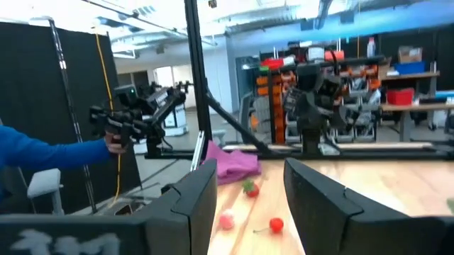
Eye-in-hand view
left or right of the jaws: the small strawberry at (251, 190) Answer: Right.
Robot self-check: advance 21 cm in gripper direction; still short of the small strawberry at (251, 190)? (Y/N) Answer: Y.
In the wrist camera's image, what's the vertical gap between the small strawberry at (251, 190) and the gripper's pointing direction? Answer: Down by 26.8 cm.
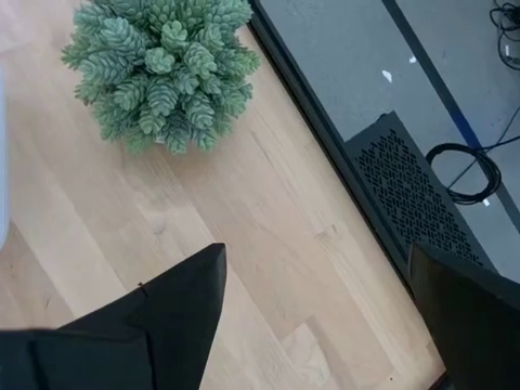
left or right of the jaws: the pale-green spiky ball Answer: Left.
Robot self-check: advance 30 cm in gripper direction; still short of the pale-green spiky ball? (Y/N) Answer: N.
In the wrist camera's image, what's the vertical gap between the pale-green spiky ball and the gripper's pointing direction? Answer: Up by 6.4 cm.
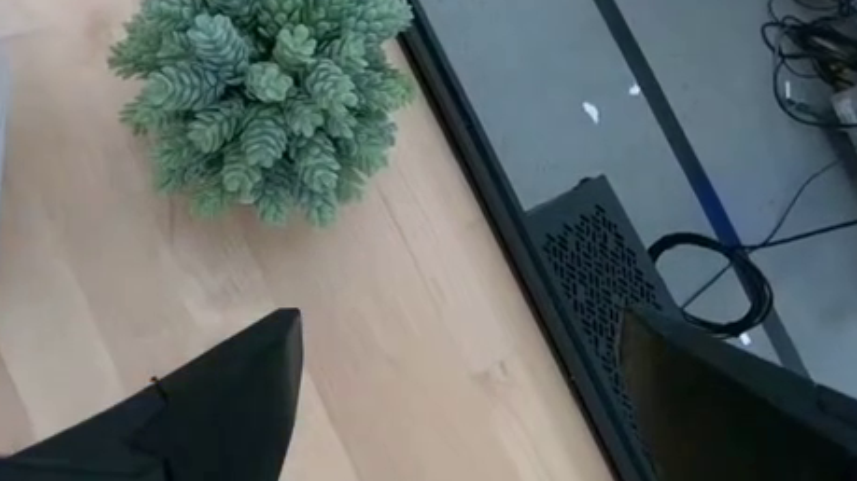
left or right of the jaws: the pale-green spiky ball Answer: Left.
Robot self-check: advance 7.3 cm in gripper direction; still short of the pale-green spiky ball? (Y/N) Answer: Y.
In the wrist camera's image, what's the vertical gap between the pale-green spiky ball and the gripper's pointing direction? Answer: Up by 1.8 cm.
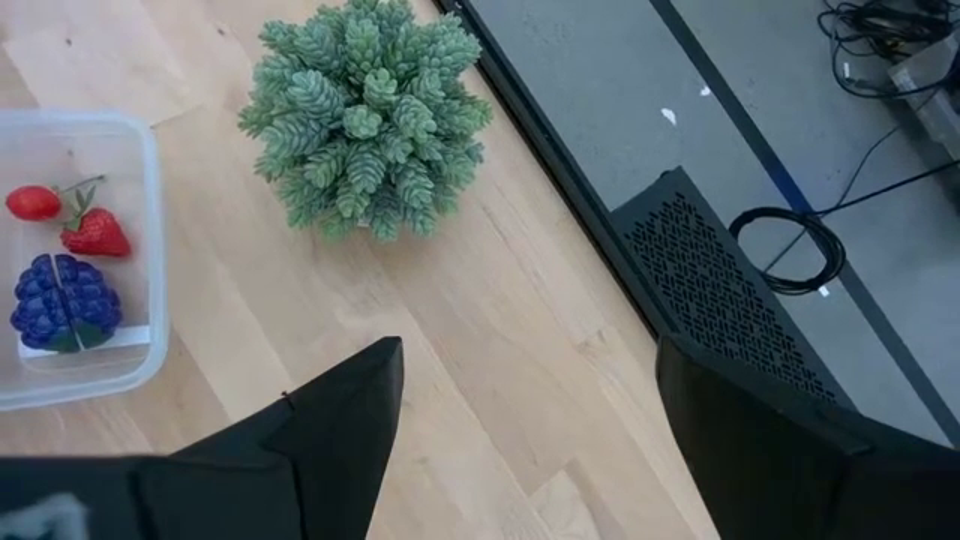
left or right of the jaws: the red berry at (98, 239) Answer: Left.
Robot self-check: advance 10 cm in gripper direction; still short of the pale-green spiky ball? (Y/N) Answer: Y.
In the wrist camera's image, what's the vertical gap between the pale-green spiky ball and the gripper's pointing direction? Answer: Up by 4.3 cm.
